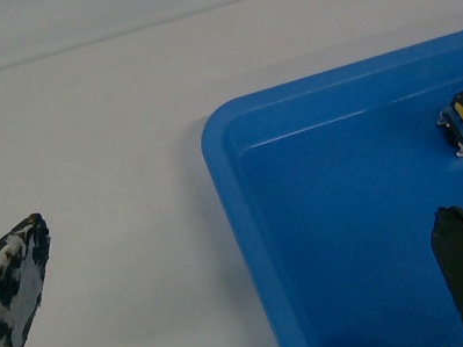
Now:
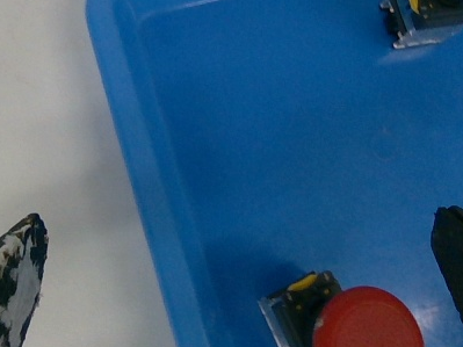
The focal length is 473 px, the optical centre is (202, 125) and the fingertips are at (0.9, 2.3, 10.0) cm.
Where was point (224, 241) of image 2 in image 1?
[338, 338]
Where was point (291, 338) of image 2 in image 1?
out of view
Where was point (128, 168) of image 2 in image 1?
[247, 264]
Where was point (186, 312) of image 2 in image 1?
out of view
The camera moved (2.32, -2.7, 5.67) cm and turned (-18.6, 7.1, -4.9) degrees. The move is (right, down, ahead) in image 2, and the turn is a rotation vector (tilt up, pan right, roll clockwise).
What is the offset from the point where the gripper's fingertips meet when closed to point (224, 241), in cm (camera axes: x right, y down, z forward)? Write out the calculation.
In image 1: (338, 338)
Lens distortion: small
Without the rotation = (338, 338) rotated by (18.6, -7.1, 4.9) degrees = (257, 176)
Shift in y = 176 - 241 = -65 px
Pixels from centre = 176 - 125 = 51 px
Depth = (focal length * move down - pixels from centre * move ahead) / shift = (473 * (-2.7) - 51 * 5.67) / (-65) = (-1277.1 - 289.17) / (-65) = -1566.27 / (-65) = 24.1 cm
Right of the camera = (x - centre x) * depth / focal length = (224 - 202) * 24.1 / 473 = 1.1 cm
Down from the camera = (y - centre y) * depth / focal length = (241 - 125) * 24.1 / 473 = 5.9 cm
From the fingertips = (right, down, depth) - fingertips = (1.1, 5.9, 24.1) - (0.9, 2.3, 10.0) = (0.2, 3.6, 14.1) cm
Between the fingers? no
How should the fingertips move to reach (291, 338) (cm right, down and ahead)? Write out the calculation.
In image 1: out of view, so can't triangulate
Depth by eye: about 19.7 cm
Right of the camera = (x - centre x) * depth / focal length = (291 - 202) * 19.7 / 473 = 3.7 cm
Down from the camera = (y - centre y) * depth / focal length = (338 - 125) * 19.7 / 473 = 8.9 cm
From the fingertips = (right, down, depth) - fingertips = (3.7, 8.9, 19.7) - (0.9, 2.3, 10.0) = (2.8, 6.6, 9.7) cm
Between the fingers? no
